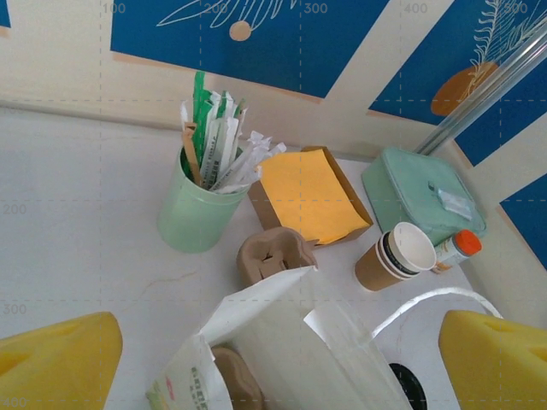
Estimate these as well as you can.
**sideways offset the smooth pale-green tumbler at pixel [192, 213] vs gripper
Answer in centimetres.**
11.1 cm to the left

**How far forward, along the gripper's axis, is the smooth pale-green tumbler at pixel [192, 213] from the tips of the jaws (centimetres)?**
roughly 32.4 cm

